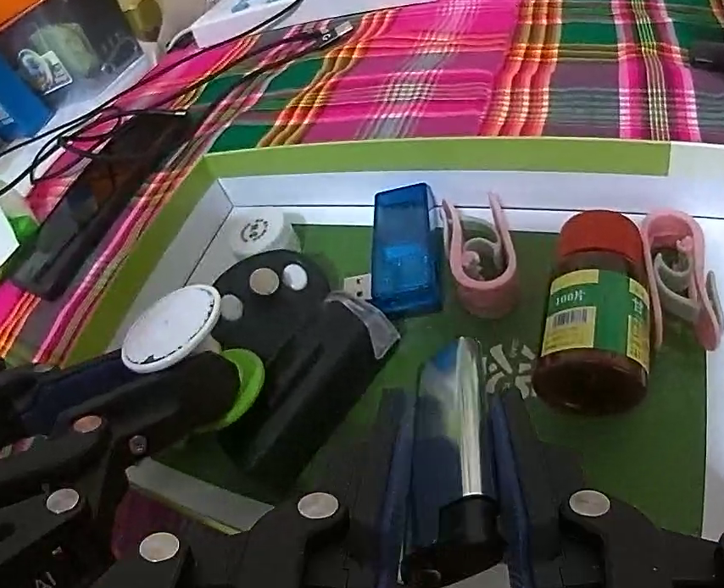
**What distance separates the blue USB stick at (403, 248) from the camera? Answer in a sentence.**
From the lens, the blue USB stick at (403, 248) is about 18.1 cm away.

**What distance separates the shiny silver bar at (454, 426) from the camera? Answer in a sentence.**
From the lens, the shiny silver bar at (454, 426) is about 11.1 cm away.

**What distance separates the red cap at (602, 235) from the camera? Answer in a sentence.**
From the lens, the red cap at (602, 235) is about 13.9 cm away.

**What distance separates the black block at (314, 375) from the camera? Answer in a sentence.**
From the lens, the black block at (314, 375) is about 15.5 cm away.

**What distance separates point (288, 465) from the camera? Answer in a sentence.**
From the lens, point (288, 465) is about 15.0 cm away.

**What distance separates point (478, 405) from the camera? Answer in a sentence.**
From the lens, point (478, 405) is about 11.7 cm away.

